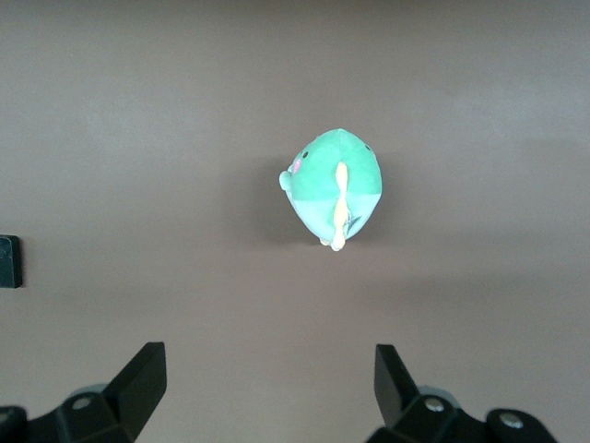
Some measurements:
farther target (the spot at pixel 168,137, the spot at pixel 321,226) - The spot at pixel 168,137
